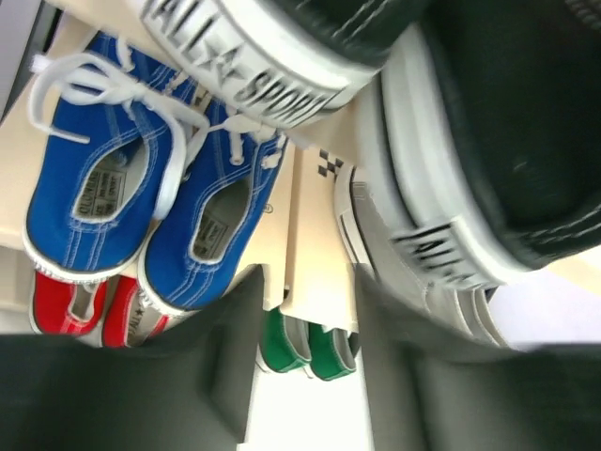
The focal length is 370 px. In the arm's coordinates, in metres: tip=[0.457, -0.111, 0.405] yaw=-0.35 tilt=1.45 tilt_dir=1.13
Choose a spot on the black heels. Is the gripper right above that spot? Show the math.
Black heels: pixel (507, 141)
Going straight down, the gripper lands at: (307, 273)
Gap right in the image ≈ -0.007 m (measured parallel to the ground, though from here the point appears right of the landing spot)
Gap up in the image ≈ -0.002 m
Image right, in the arm's axes = (cos(yaw), sin(yaw)) = (cos(-0.35), sin(-0.35)) = (0.939, -0.343)
Image up, in the arm's axes = (-sin(yaw), cos(yaw)) = (0.343, 0.939)
Move = gap right × image right + gap up × image up = -0.007 × (0.939, -0.343) + (-0.002) × (0.343, 0.939) = (-0.007, 0.001) m
New position = tip + move = (0.457, -0.111) + (-0.007, 0.001) = (0.450, -0.110) m
Distance to move = √((-0.007)² + 0.001²) = 0.007 m
Lined up (within 0.02 m)? 0.007 < 0.02, so yes
